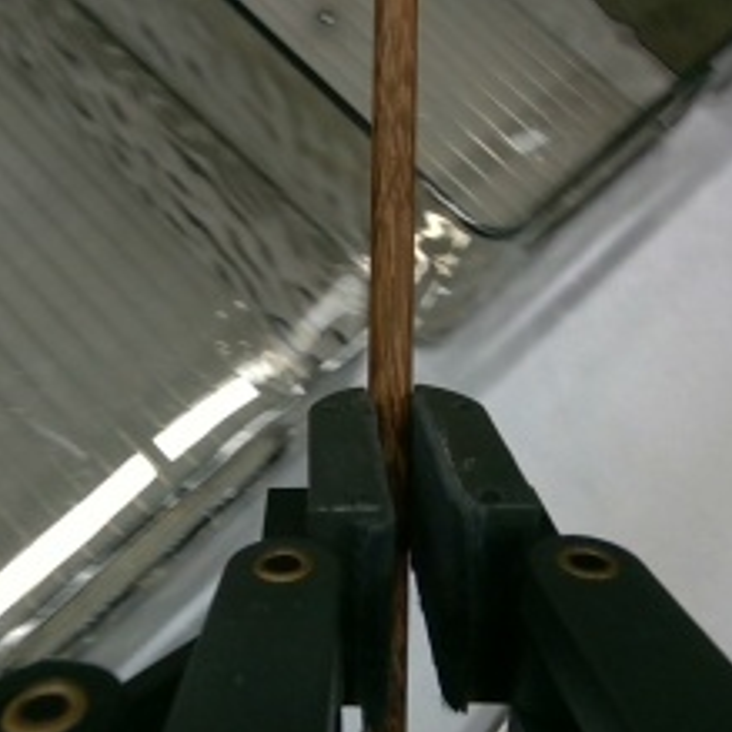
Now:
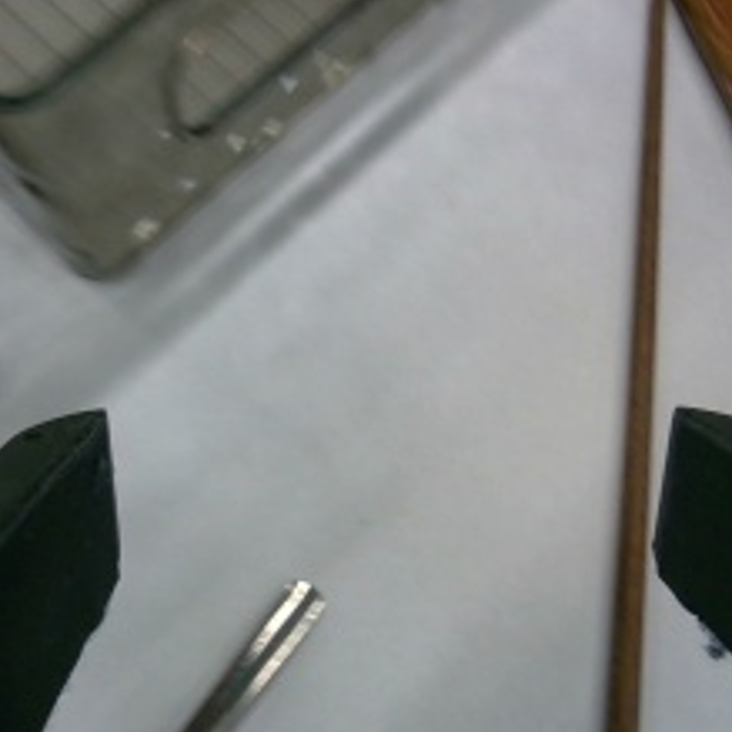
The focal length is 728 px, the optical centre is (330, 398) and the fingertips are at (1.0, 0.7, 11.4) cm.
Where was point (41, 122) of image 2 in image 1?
[503, 245]
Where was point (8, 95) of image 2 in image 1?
[496, 227]
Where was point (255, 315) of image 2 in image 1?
[537, 382]
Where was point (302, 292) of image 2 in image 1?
[570, 367]
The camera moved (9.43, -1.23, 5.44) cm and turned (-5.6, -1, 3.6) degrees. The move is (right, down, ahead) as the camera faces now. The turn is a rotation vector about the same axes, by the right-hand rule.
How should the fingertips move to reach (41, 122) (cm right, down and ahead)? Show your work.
Same point in image 1: (503, 245)
Lens distortion: small
Without the rotation = (503, 245) rotated by (5.6, 1, -3.6) degrees = (509, 157)
Disparity in x = 509 - 41 = 468 px
Pixels from centre = 509 - 330 = 179 px
Depth = (focal length · move right - pixels from centre · move ahead) / disparity = (728 · 9.43 - 179 · 5.44) / 468 = (6865.04 - 973.76) / 468 = 5891.28 / 468 = 12.6 cm
Right of the camera = (x - centre x) · depth / focal length = (41 - 330) · 12.6 / 728 = -5.0 cm
Down from the camera = (y - centre y) · depth / focal length = (122 - 398) · 12.6 / 728 = -4.8 cm
From the fingertips = (right, down, depth) - fingertips = (-5.0, -4.8, 12.6) - (1.0, 0.7, 11.4) = (-6.0, -5.5, 1.2) cm
Between the fingers? no
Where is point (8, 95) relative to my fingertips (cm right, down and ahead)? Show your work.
Same point in image 1: (496, 227)
Lens distortion: small
Without the rotation = (496, 227) rotated by (5.6, 1, -3.6) degrees = (501, 138)
Disparity in x = 501 - 8 = 493 px
Pixels from centre = 501 - 330 = 171 px
Depth = (focal length · move right - pixels from centre · move ahead) / disparity = (728 · 9.43 - 171 · 5.44) / 493 = (6865.04 - 930.24) / 493 = 5934.8 / 493 = 12.0 cm
Right of the camera = (x - centre x) · depth / focal length = (8 - 330) · 12.0 / 728 = -5.3 cm
Down from the camera = (y - centre y) · depth / focal length = (95 - 398) · 12.0 / 728 = -5.0 cm
From the fingertips = (right, down, depth) - fingertips = (-5.3, -5.0, 12.0) - (1.0, 0.7, 11.4) = (-6.3, -5.7, 0.6) cm
Between the fingers? no
